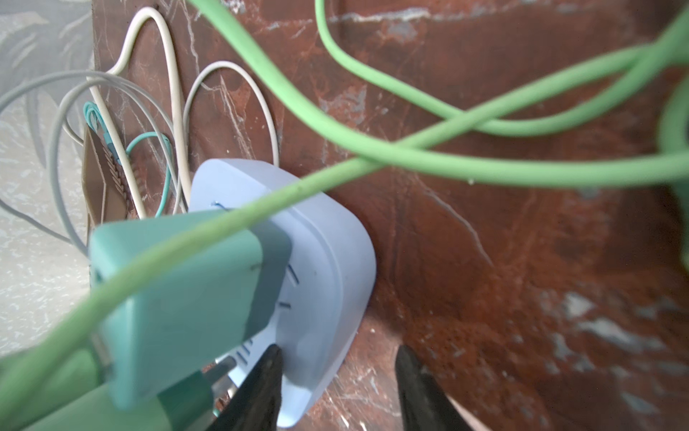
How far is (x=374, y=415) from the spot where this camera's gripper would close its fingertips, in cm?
4.5

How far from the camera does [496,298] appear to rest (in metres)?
0.079

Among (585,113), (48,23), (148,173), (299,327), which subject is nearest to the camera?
(585,113)

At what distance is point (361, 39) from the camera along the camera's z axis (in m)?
0.095

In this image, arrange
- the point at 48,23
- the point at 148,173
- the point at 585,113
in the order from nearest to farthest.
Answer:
the point at 585,113, the point at 148,173, the point at 48,23

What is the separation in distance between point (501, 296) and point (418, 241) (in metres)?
0.030

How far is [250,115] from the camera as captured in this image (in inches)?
5.47

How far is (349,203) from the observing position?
107 mm

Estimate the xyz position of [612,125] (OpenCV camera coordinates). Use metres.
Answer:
(0.068, -0.021, 0.060)

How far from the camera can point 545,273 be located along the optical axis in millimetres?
71

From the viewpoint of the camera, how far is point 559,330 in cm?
7.0

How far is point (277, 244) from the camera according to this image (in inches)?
3.13

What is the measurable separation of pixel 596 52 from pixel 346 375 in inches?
5.48

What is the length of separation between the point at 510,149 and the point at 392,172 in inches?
1.47

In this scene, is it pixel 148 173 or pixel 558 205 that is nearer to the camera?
pixel 558 205

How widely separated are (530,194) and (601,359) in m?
0.045

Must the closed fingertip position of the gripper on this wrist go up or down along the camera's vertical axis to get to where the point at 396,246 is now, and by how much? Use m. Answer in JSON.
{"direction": "up", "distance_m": 0.039}

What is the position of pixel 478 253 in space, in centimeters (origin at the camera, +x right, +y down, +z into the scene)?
(4.7, 1.1, 8.0)

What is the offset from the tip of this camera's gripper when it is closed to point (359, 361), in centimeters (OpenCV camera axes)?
(1.2, 1.3, 1.9)

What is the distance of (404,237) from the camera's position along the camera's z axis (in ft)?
0.309

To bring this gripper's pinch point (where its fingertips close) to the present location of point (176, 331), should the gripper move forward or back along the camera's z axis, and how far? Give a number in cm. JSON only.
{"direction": "back", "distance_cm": 3.5}

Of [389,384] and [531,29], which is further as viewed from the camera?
[389,384]

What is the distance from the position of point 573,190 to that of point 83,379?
12.7 centimetres

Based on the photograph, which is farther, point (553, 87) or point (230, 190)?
point (230, 190)

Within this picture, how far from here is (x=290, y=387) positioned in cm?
9.5

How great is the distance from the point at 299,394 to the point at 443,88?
0.115 m

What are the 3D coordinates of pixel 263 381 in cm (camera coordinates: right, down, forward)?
(-2.2, 4.7, 7.4)
